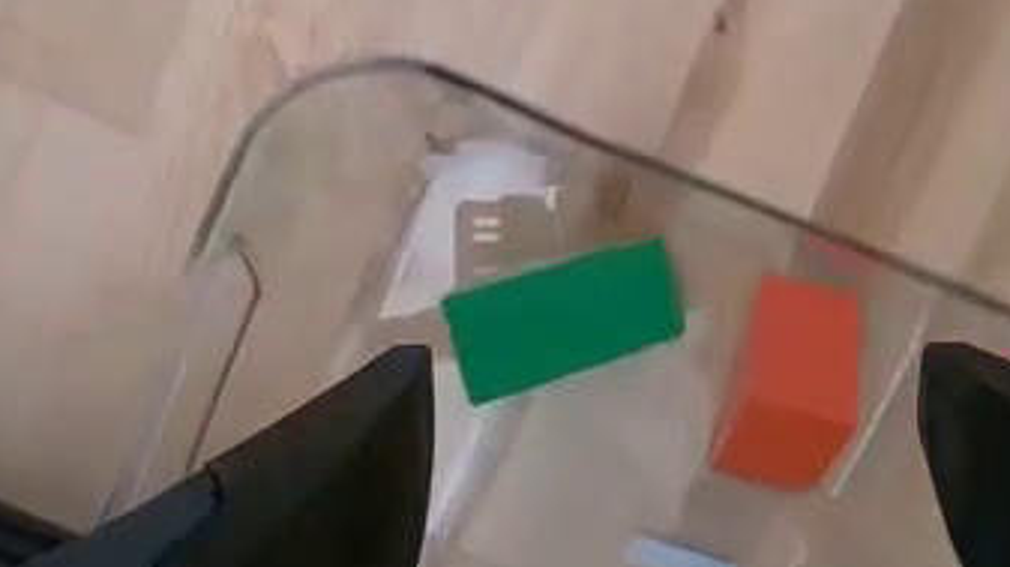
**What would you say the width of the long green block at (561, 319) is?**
Around 3.1cm.

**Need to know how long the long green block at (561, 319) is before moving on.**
Around 6.7cm.

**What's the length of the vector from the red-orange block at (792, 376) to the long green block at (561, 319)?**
Around 6.3cm.

